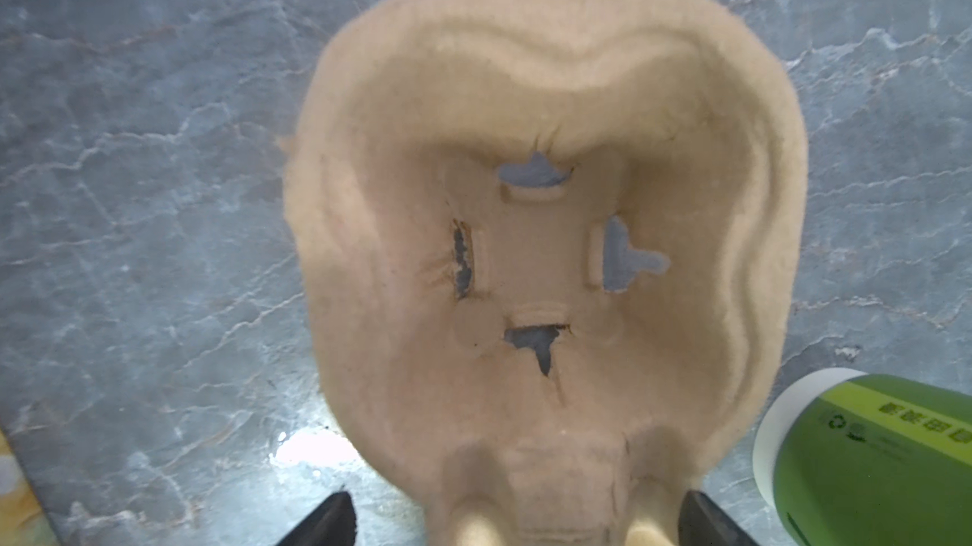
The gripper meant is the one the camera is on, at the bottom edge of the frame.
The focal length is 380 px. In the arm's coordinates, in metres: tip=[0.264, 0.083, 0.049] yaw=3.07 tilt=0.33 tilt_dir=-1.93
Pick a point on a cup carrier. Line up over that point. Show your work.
Cup carrier: pixel (543, 265)
Going straight down, the gripper lands at: (501, 433)
Offset right in the picture ≈ 0.013 m
Offset up in the picture ≈ 0.055 m
Picture right, in the arm's axes = (cos(yaw), sin(yaw)) = (cos(3.07), sin(3.07)) = (-0.997, 0.072)
Picture up, in the arm's axes = (-sin(yaw), cos(yaw)) = (-0.072, -0.997)
Move = offset right · picture right + offset up · picture up = 0.013 · (-0.997, 0.072) + 0.055 · (-0.072, -0.997) = (-0.017, -0.054) m
Goal = tip + move = (0.264, 0.083) + (-0.017, -0.054) = (0.247, 0.029) m
Distance to move = √((-0.017)² + (-0.054)²) = 0.057 m
Already lined up (within 0.02 m)? 0.057 ≥ 0.02, so no
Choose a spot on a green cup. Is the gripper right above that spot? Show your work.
Green cup: pixel (908, 499)
Going straight down, the gripper lands at: (501, 433)
Offset right in the picture ≈ 0.098 m
Offset up in the picture ≈ 0.004 m
Picture right, in the arm's axes = (cos(yaw), sin(yaw)) = (cos(3.07), sin(3.07)) = (-0.997, 0.072)
Picture up, in the arm's axes = (-sin(yaw), cos(yaw)) = (-0.072, -0.997)
Move = offset right · picture right + offset up · picture up = 0.098 · (-0.997, 0.072) + 0.004 · (-0.072, -0.997) = (-0.098, 0.003) m
Goal = tip + move = (0.264, 0.083) + (-0.098, 0.003) = (0.166, 0.086) m
Distance to move = √((-0.098)² + 0.003²) = 0.098 m
Lined up (within 0.02 m)? 0.098 ≥ 0.02, so no
